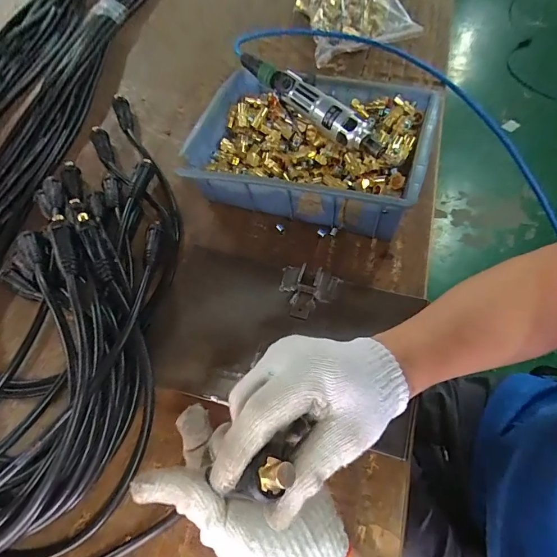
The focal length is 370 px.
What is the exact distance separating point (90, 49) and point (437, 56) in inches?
26.94

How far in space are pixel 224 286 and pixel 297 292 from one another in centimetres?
8.7

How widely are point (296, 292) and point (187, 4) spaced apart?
0.668 meters

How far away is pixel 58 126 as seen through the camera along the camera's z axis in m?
0.613

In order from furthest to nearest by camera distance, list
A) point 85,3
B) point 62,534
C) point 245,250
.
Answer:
point 85,3, point 245,250, point 62,534

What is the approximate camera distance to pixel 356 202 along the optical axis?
1.388ft

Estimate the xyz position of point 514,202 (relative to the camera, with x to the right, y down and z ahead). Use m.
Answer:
(0.913, -0.295, 1.426)

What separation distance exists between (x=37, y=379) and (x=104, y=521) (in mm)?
169

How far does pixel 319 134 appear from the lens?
1.598 feet

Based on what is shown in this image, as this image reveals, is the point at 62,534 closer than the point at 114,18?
Yes

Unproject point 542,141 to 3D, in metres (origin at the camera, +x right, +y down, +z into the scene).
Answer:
(1.095, -0.567, 1.525)

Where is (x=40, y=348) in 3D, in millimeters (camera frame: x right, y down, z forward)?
(-288, 85, 444)

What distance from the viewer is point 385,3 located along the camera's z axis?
0.684 m

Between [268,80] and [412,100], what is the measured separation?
0.652 ft

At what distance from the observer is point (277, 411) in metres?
0.213

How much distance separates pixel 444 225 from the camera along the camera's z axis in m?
1.390

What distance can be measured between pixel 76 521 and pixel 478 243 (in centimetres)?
142.0

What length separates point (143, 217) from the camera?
520mm

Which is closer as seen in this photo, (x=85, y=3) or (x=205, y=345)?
(x=205, y=345)

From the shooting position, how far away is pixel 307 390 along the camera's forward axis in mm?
222

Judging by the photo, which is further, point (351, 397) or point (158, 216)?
point (158, 216)

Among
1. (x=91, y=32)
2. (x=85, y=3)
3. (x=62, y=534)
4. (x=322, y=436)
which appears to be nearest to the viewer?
(x=322, y=436)

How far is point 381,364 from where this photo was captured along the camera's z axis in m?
0.267
